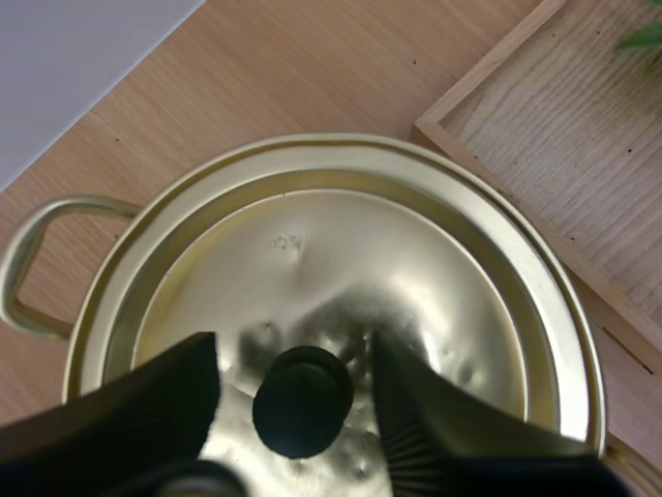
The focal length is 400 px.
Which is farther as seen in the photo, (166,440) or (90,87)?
(90,87)

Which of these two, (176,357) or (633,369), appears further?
(633,369)

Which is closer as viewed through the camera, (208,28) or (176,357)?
(176,357)

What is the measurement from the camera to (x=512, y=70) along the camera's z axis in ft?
0.670

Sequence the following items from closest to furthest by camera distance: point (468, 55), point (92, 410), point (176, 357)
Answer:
point (92, 410)
point (176, 357)
point (468, 55)

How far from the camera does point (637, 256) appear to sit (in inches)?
7.35

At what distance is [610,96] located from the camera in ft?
0.650

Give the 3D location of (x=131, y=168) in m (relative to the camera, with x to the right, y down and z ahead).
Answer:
(-0.118, -0.045, 0.228)

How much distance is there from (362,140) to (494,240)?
5.5 centimetres

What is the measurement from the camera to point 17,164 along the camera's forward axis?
0.763 feet

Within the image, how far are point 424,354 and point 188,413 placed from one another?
71 millimetres

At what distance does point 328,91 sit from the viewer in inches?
8.78

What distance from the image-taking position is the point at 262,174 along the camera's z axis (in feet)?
0.464

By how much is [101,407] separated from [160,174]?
0.179 m

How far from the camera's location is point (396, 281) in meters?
0.134

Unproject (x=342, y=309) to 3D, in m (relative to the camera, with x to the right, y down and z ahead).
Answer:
(0.001, 0.020, 0.133)

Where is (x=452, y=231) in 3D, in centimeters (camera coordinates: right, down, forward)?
(3.8, -0.5, 13.5)

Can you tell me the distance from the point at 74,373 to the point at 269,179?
95mm

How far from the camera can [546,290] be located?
126 millimetres

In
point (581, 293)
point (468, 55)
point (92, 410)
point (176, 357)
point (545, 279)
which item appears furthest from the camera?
point (468, 55)

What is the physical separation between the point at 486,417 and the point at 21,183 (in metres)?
0.277

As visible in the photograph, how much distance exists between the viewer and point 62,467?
0.195ft

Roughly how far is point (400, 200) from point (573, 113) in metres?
0.124
